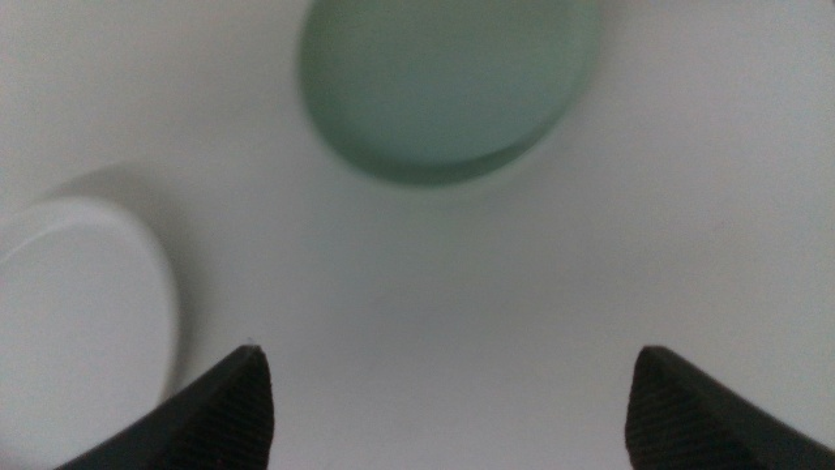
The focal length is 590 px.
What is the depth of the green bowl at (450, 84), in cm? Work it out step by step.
Real size ~ 17.7 cm
Edges: (300, 93), (581, 93)
Size in pixels = 581 - 300 = 281 px
Distance = focal length * real size / size in pixels = 590 * 17.7 / 281 = 37.2 cm
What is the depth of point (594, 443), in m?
0.307
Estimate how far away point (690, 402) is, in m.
0.094
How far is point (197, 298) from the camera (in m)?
0.380
